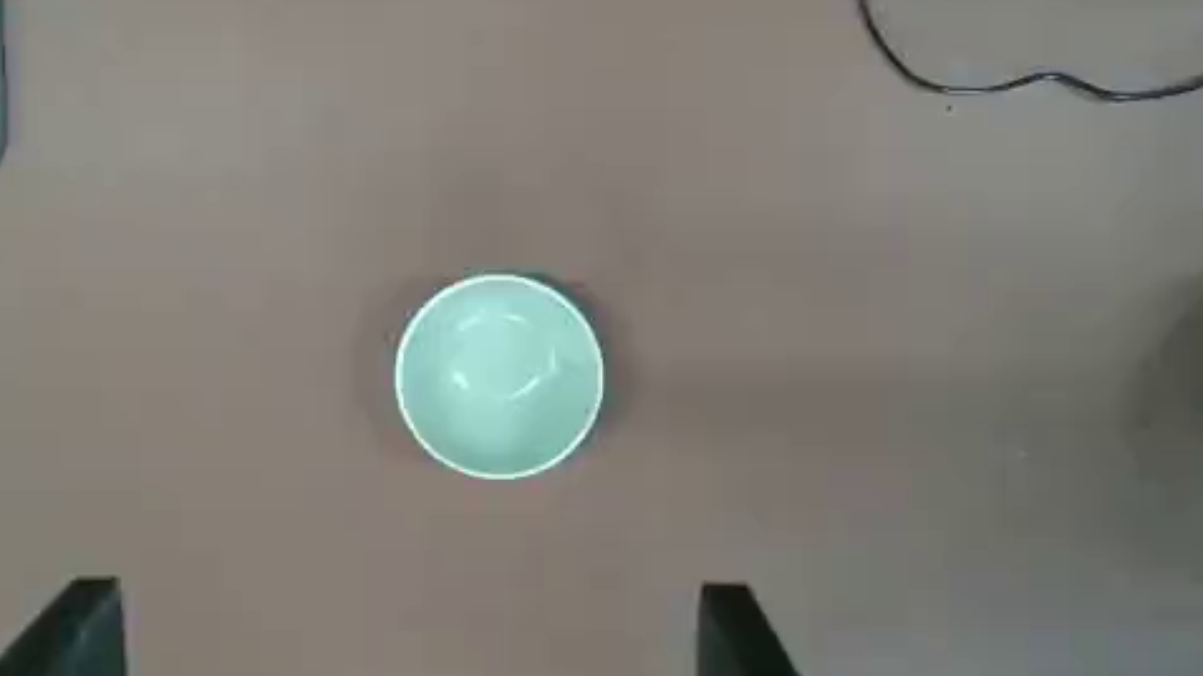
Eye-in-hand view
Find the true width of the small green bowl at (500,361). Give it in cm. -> The width across the small green bowl at (500,361) works out to 12.5 cm.
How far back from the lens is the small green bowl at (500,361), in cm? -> The camera is separated from the small green bowl at (500,361) by 60.8 cm.
